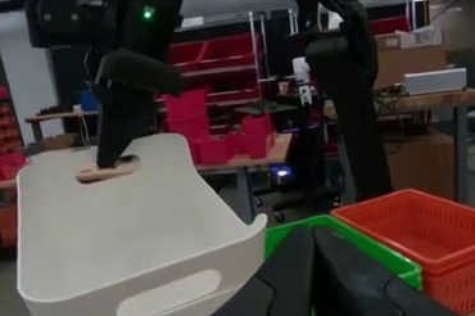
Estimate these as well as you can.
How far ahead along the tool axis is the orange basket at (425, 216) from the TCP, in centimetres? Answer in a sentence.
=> Moving straight along its axis, the tool tip reaches the level of the orange basket at (425, 216) after 32.6 cm.
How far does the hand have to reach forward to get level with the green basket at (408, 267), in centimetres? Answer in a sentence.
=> The axial distance from the jaws to the green basket at (408, 267) is 17.7 cm.
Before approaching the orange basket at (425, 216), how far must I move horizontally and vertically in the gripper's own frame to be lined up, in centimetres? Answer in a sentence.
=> The alignment correction needed for the orange basket at (425, 216) in the tool frame is 15.3 cm right and 14.8 cm down.
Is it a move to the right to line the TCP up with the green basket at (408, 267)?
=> yes
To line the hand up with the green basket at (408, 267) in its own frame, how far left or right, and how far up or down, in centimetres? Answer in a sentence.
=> The sideways and vertical offset from the gripper's axis to the green basket at (408, 267) is 8.8 cm right and 11.9 cm down.
